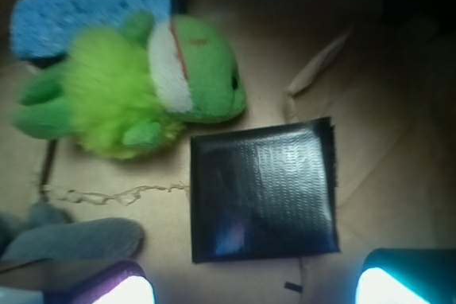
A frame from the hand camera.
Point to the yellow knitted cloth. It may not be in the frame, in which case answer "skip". skip
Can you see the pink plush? no
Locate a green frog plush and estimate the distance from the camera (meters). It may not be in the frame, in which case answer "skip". (135, 84), 0.08 meters
